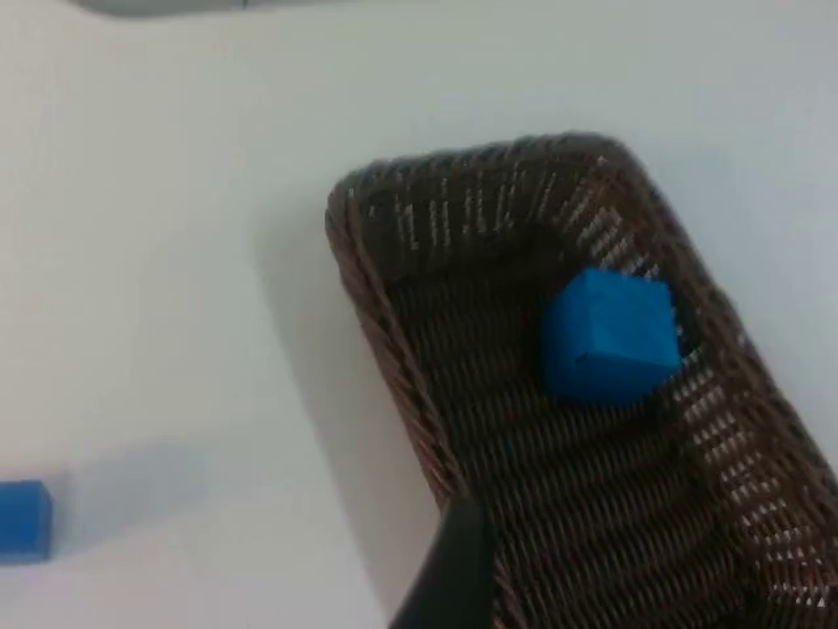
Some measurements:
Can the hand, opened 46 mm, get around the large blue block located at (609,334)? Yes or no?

no

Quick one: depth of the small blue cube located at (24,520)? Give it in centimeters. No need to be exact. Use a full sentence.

The camera is separated from the small blue cube located at (24,520) by 32 cm.

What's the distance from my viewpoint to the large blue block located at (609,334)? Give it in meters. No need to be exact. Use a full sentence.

Relative to the camera, the large blue block located at (609,334) sits at a depth of 0.40 m.

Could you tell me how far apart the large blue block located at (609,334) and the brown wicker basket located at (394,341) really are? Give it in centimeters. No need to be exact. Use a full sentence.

The segment joining the large blue block located at (609,334) and the brown wicker basket located at (394,341) has a length of 11 cm.

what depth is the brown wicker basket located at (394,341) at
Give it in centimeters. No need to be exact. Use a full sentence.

The estimated depth of the brown wicker basket located at (394,341) from the camera is 36 cm.

